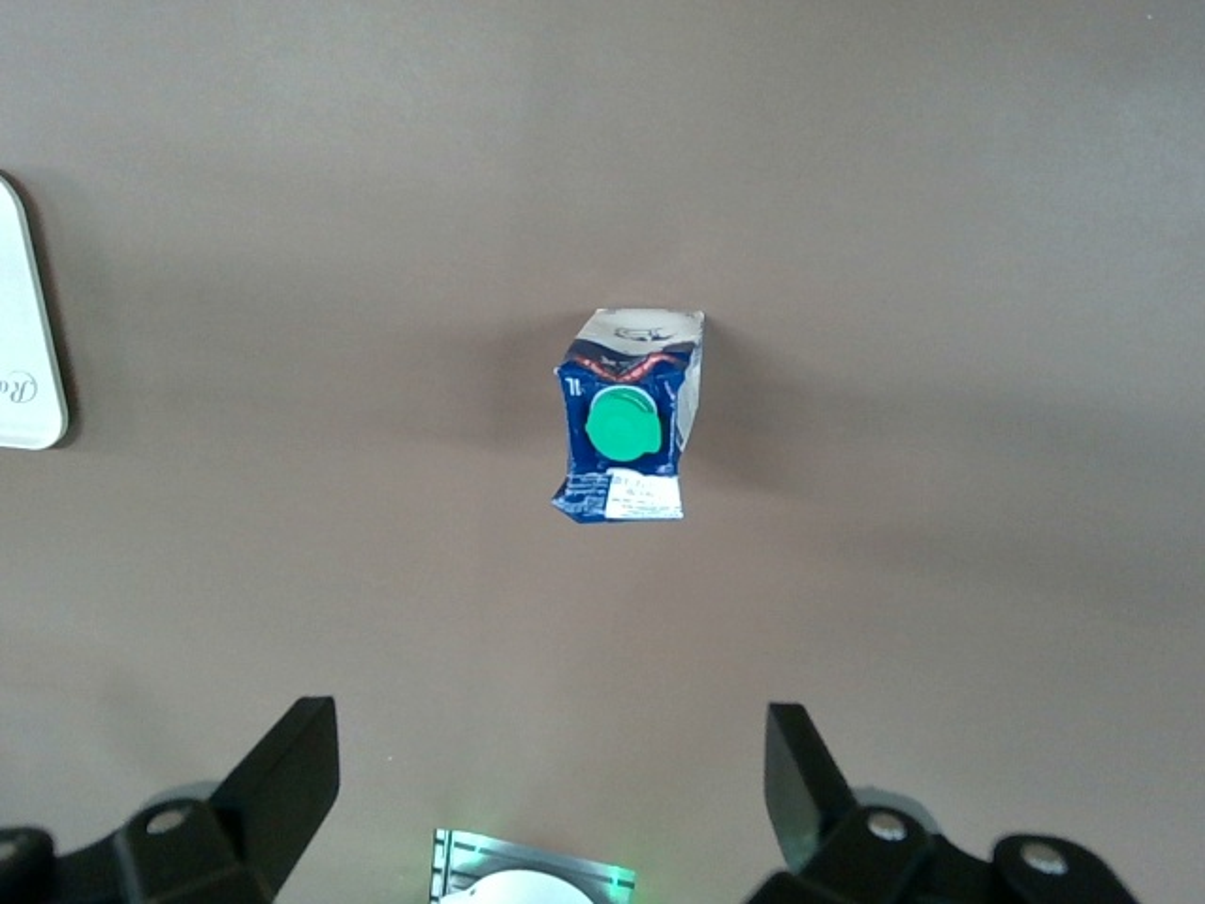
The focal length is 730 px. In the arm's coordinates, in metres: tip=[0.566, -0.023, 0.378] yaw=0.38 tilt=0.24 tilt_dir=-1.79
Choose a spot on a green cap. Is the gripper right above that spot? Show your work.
Green cap: pixel (622, 424)
Going straight down, the gripper lands at: (633, 463)
Offset right in the picture ≈ -0.005 m
Offset up in the picture ≈ 0.018 m
Picture right, in the arm's axes = (cos(yaw), sin(yaw)) = (cos(0.38), sin(0.38)) = (0.929, 0.371)
Picture up, in the arm's axes = (-sin(yaw), cos(yaw)) = (-0.371, 0.929)
Move = offset right × picture right + offset up × picture up = -0.005 × (0.929, 0.371) + 0.018 × (-0.371, 0.929) = (-0.011, 0.015) m
New position = tip + move = (0.566, -0.023) + (-0.011, 0.015) = (0.555, -0.008) m
Length of the move = √((-0.011)² + 0.015²) = 0.019 m
Lined up (within 0.02 m)? 0.019 < 0.02, so yes
